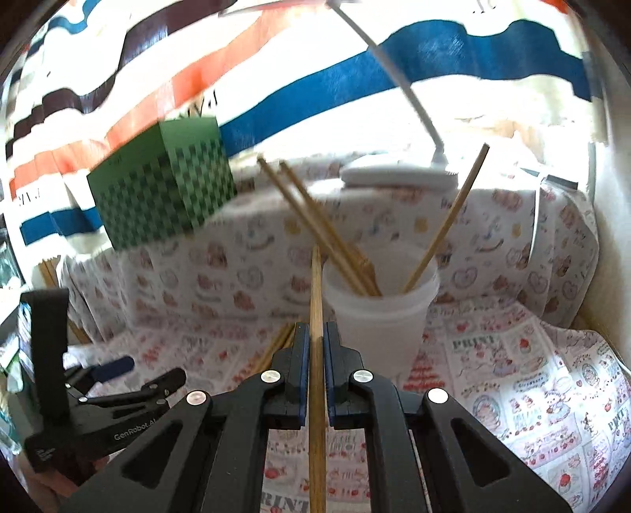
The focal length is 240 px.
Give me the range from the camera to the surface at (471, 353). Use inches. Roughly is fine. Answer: 8
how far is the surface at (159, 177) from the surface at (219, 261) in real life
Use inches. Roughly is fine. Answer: 5
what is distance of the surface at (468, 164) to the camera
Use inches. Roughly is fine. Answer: 11
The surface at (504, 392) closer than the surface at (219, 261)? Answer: yes
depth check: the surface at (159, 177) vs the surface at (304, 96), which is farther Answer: surface at (304, 96)
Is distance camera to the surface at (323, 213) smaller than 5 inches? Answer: no
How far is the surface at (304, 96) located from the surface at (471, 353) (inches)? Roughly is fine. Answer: 15
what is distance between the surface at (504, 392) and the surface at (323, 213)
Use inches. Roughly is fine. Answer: 10
